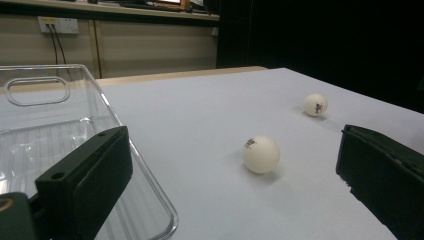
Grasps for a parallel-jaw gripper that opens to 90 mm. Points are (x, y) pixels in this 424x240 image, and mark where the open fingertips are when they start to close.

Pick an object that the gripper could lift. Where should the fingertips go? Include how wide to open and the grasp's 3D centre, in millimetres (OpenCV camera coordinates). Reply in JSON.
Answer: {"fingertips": [[229, 156], [288, 174]], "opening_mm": 64, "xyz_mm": [49, 48, 234]}

